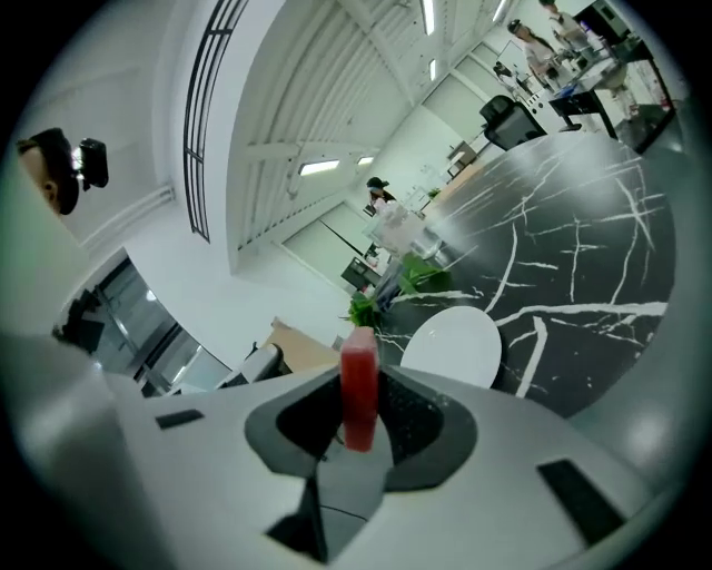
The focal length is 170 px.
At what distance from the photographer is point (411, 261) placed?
405mm

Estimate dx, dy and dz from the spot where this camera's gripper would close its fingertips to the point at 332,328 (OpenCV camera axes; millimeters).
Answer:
(-525, 807, 3006)

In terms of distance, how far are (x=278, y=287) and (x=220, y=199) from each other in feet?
5.808

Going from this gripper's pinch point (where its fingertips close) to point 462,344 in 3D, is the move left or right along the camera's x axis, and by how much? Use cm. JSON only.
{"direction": "right", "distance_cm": 13.6}

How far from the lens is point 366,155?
432.8cm

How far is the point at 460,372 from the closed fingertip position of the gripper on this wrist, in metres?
0.143

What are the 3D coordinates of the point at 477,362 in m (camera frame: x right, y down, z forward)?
(0.129, 0.086, 0.153)

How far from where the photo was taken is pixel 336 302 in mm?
3423

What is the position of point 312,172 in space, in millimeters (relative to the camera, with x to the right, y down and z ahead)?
(-815, -1899, 2495)

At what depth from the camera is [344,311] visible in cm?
342.9

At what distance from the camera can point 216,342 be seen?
2.008 meters

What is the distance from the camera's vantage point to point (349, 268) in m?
3.522

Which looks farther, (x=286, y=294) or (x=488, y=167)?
(x=286, y=294)

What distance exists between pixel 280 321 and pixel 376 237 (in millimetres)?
2696

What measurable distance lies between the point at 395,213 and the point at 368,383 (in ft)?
1.286

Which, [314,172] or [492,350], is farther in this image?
[314,172]

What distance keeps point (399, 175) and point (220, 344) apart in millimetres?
6604

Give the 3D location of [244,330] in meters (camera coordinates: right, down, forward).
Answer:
(-1.834, 0.733, 2.309)

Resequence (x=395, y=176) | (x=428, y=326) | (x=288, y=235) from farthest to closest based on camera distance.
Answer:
(x=395, y=176), (x=288, y=235), (x=428, y=326)

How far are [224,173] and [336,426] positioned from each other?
2.151 meters

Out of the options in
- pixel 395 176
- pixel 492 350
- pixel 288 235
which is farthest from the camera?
pixel 395 176

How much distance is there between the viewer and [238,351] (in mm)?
2138

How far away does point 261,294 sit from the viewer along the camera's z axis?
106.22 inches

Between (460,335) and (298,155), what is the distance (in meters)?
3.039

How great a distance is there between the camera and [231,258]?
231.1 centimetres

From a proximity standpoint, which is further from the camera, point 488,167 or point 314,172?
point 314,172

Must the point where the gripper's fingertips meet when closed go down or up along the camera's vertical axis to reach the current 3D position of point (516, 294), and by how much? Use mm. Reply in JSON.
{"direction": "up", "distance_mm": 40}
